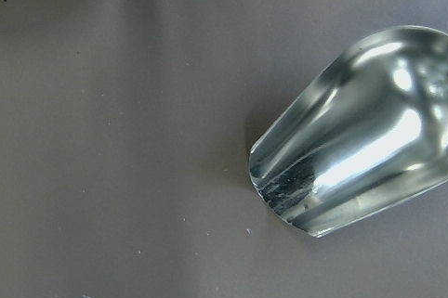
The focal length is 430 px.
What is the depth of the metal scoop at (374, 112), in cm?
27.1
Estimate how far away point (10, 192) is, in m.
0.298
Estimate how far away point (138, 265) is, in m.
0.292
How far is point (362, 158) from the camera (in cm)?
27.4
